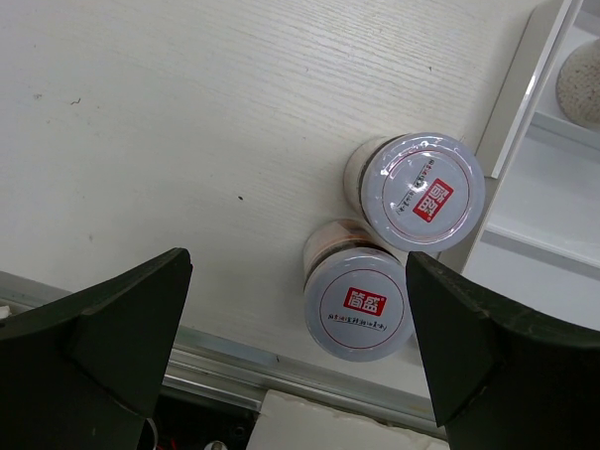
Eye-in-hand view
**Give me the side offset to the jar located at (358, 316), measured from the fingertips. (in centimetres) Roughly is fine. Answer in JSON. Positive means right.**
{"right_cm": 3}

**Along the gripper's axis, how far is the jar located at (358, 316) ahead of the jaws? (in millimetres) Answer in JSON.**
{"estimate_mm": 6}

